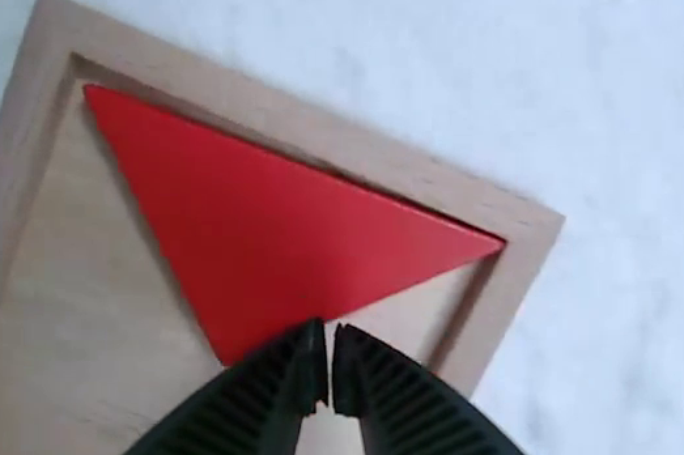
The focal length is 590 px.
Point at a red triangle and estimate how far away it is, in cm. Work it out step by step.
Position in the image: (273, 243)
Edges: (220, 357), (295, 162)
Size in pixels = sqrt((295 - 220)^2 + (357 - 162)^2) = 209 px
Physical size ≈ 4.9 cm
Distance = focal length * physical size / size in pixels = 590 * 4.9 / 209 = 13.8 cm
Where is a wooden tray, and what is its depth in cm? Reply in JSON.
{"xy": [67, 341], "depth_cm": 14.3}
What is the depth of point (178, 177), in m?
0.13
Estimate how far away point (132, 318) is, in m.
0.14
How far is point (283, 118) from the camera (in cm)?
13.0
